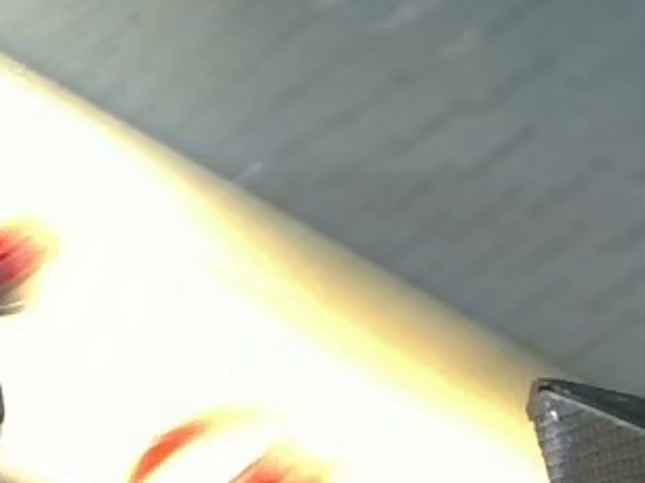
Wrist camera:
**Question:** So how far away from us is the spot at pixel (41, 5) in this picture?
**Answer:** 39.6 centimeters

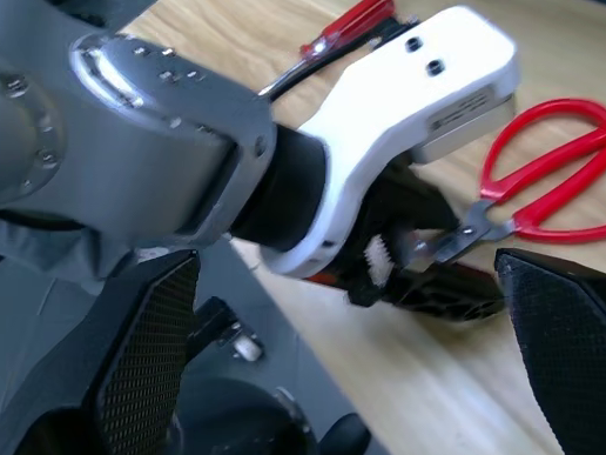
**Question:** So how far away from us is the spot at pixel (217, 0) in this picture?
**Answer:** 49.6 centimeters

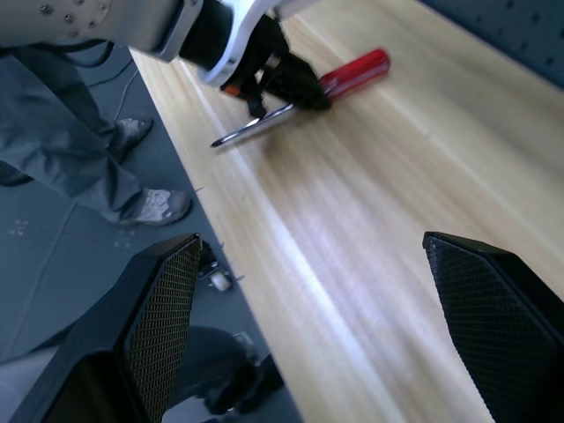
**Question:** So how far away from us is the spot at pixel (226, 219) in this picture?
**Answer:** 29.6 centimeters

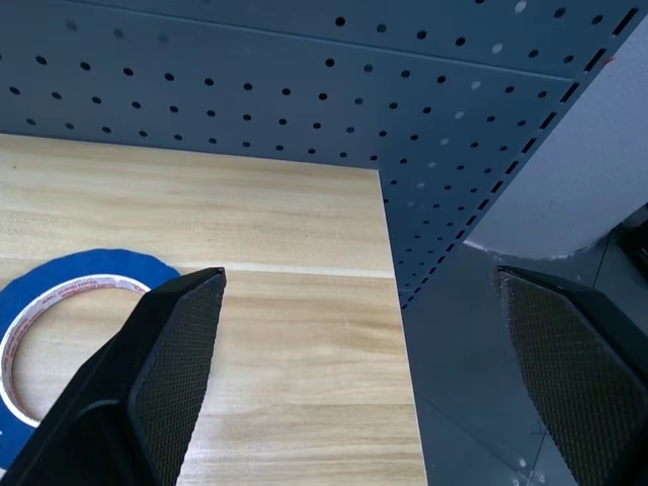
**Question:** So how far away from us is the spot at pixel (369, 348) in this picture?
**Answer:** 22.6 centimeters

